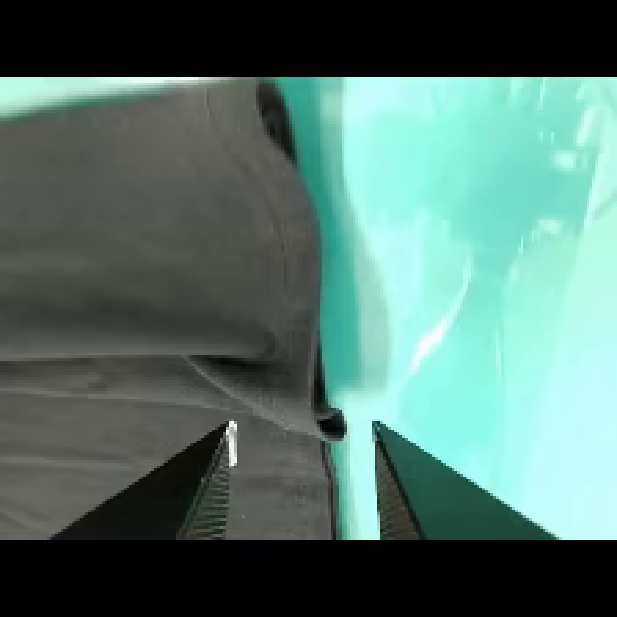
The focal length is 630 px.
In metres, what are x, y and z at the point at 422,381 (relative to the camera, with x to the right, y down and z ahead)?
(0.060, 0.015, 0.247)

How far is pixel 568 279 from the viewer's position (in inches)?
8.37

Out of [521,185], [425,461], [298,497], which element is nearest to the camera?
[425,461]

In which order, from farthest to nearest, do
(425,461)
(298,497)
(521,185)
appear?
1. (298,497)
2. (521,185)
3. (425,461)

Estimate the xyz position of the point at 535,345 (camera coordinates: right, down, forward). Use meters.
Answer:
(0.096, 0.001, 0.228)

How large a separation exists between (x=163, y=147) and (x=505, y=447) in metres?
0.174

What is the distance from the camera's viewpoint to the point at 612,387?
0.748 ft

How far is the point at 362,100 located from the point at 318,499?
17.5 cm

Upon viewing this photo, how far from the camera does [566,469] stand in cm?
25.0

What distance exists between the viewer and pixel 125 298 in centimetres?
26.0

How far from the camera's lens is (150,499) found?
118 millimetres

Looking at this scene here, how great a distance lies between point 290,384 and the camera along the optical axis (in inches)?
9.85

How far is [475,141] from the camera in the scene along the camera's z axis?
0.198 m

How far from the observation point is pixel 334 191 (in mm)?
217

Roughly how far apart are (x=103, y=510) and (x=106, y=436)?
195 mm

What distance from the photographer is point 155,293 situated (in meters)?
0.255

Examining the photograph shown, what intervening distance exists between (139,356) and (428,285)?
0.410ft

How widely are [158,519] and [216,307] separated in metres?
0.148

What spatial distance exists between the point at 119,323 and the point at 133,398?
0.124 feet

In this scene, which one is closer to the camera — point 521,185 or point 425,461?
point 425,461

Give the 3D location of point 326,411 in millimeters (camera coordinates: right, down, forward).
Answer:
(24, 28, 256)

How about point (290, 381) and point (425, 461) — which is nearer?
point (425, 461)

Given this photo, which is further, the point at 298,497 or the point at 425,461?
the point at 298,497
